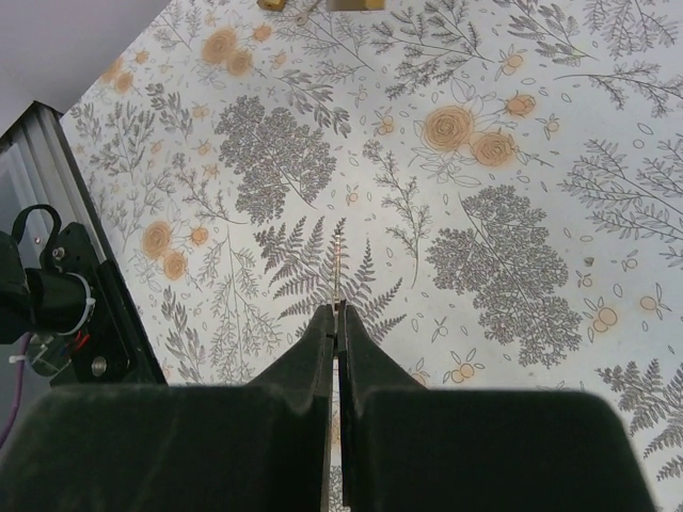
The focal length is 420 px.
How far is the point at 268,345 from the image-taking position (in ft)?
1.162

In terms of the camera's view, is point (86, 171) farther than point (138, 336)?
Yes

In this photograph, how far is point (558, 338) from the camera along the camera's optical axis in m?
0.273

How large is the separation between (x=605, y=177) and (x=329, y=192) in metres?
0.206

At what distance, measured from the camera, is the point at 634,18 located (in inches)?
11.63

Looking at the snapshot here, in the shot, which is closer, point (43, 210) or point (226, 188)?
point (226, 188)

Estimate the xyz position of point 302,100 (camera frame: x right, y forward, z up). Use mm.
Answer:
(-37, 393, 150)

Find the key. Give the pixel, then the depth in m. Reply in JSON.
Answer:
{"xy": [338, 272], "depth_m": 0.338}

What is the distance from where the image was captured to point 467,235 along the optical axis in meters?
0.309

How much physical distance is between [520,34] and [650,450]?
303 millimetres

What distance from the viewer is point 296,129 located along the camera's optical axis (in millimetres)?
389

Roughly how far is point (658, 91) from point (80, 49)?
62.6 cm

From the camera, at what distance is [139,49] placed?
1.659ft

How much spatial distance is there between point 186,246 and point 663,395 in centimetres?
39.3

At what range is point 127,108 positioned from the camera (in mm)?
491

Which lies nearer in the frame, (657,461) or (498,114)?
(657,461)

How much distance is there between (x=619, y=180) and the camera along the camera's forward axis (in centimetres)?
27.8

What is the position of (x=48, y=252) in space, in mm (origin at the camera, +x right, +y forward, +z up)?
(-330, 467, 9)
